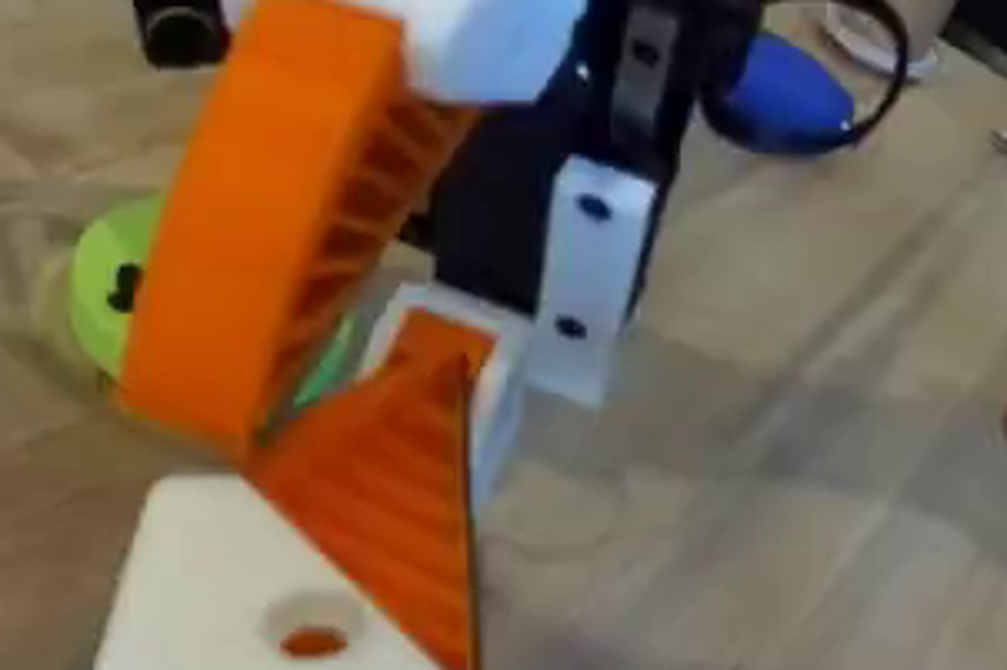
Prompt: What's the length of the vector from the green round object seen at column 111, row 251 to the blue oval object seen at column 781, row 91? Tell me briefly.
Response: Estimated: 39.2 cm.

